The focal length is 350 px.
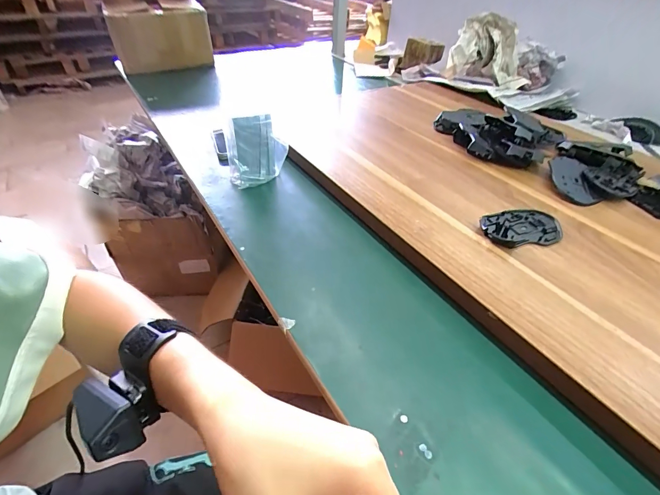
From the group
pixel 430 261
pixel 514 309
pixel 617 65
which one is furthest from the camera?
pixel 617 65

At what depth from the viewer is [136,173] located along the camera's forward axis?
3.494ft

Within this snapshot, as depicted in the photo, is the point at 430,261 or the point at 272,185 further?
the point at 272,185

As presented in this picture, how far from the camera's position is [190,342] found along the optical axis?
26.1 cm

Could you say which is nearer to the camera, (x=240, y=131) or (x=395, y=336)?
(x=395, y=336)

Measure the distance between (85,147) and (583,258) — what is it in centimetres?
126.2

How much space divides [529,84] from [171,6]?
0.979 metres

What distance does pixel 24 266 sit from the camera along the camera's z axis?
283 mm

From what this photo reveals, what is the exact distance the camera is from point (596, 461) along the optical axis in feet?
0.911

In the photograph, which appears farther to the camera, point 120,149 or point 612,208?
point 120,149

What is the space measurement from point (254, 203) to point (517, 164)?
1.491 ft

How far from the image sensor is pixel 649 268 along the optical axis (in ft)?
1.369

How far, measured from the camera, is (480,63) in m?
0.975

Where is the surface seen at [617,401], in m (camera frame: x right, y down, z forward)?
(0.238, 0.127, 0.289)

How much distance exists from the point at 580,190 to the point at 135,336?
0.621 meters

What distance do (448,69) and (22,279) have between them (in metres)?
1.019

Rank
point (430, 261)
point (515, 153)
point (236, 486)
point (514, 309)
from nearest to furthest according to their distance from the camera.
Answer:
point (236, 486) < point (514, 309) < point (430, 261) < point (515, 153)

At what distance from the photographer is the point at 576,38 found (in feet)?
3.165

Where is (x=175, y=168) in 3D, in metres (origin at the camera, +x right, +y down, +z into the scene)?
(-0.481, -0.244, 1.087)

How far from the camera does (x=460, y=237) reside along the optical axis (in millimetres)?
452

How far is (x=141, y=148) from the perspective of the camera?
1.039 metres

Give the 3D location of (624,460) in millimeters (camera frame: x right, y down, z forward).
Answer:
(233, 168, 276)

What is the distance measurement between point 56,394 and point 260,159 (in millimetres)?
917
